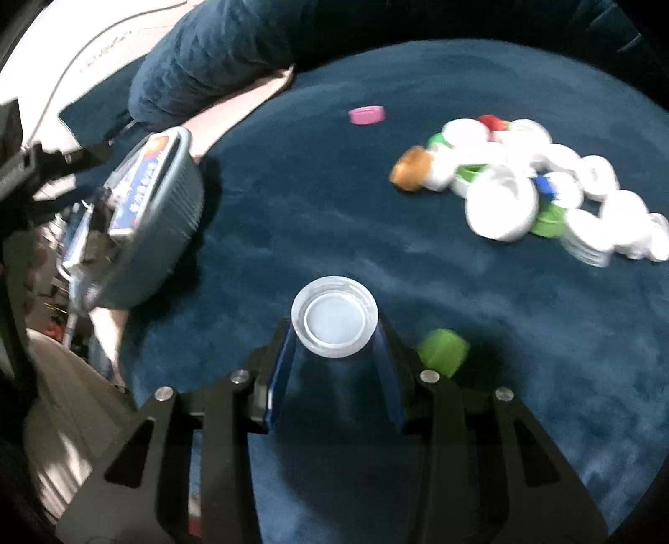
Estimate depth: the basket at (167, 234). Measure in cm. 20.3cm
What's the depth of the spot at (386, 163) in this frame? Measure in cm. 18.3cm
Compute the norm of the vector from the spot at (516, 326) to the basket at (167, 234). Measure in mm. 271mm
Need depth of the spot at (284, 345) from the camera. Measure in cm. 10.0cm
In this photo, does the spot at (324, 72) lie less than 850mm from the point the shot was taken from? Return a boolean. true
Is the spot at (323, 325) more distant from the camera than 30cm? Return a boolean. false
